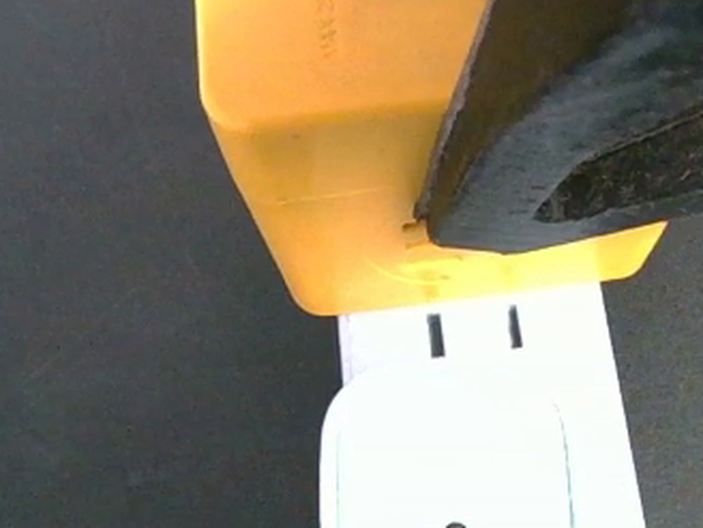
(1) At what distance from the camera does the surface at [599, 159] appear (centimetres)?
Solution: 9.0 cm.
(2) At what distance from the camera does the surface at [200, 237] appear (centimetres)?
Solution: 18.6 cm.
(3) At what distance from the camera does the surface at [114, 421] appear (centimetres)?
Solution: 17.6 cm.
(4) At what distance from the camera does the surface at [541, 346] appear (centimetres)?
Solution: 13.0 cm.
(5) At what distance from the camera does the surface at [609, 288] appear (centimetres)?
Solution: 16.6 cm.
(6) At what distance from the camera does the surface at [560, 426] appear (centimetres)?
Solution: 8.6 cm.
